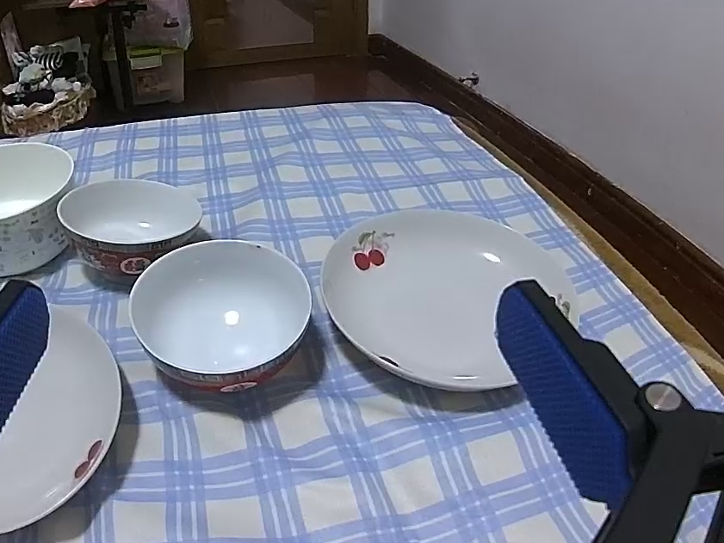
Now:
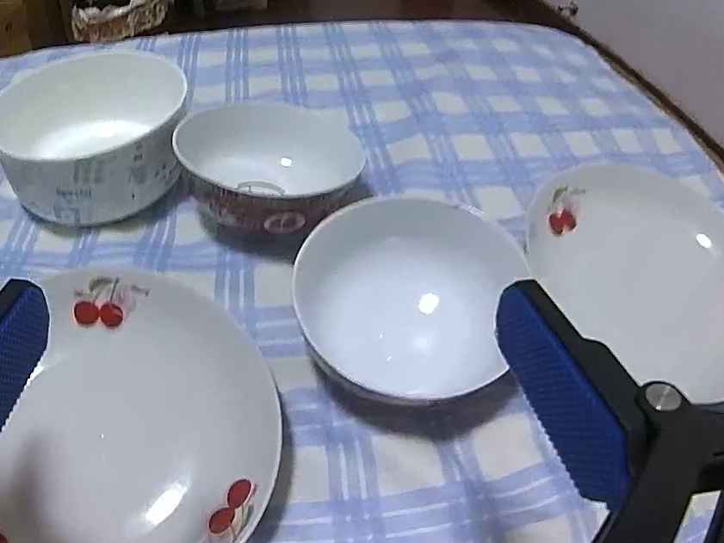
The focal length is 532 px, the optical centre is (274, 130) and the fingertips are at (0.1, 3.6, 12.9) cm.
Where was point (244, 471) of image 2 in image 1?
[98, 435]
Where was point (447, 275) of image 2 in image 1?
[247, 296]
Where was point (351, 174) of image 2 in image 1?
[185, 228]
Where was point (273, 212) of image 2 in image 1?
[125, 256]
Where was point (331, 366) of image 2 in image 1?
[162, 364]
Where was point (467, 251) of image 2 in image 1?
[265, 279]
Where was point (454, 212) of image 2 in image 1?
[255, 251]
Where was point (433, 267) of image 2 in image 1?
[236, 290]
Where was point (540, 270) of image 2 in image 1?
[336, 297]
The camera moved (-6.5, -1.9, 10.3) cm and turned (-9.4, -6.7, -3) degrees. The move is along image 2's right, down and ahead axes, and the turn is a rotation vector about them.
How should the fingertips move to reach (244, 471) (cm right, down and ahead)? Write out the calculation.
Same point in image 1: (98, 435)
Lens distortion: significant, but it mostly cancels in the depth
With the camera's turn undone = (98, 435) rotated by (9.4, 6.7, 3) degrees = (163, 314)
Parallax in y = 314 − 471 = -157 px
Pixels from centre = 314 − 130 = 184 px
Depth = (focal length × move down − pixels from centre × move ahead) ÷ parallax = (532 × (-1.9) − 184 × 10.3) ÷ (-157) = (-1010.8 − 1895.2) ÷ (-157) = -2906 ÷ (-157) = 18.5 cm
Right of the camera ≈ -1.2 cm
Down from the camera ≈ 14.0 cm
Offset = (right, down, depth) − fingertips = (-1.2, 14.0, 18.5) − (0.1, 3.6, 12.9) = (-1.3, 10.4, 5.6) cm
Between the fingers? no
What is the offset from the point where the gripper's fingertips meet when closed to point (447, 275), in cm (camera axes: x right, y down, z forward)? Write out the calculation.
Same point in image 1: (247, 296)
Lens distortion: too large to triangulate
Estimated depth ≈ 25.4 cm
Right of the camera ≈ 8.8 cm
Down from the camera ≈ 7.4 cm
Offset = (right, down, depth) − fingertips = (8.8, 7.4, 25.4) − (0.1, 3.6, 12.9) = (8.7, 3.8, 12.5) cm
Between the fingers? no
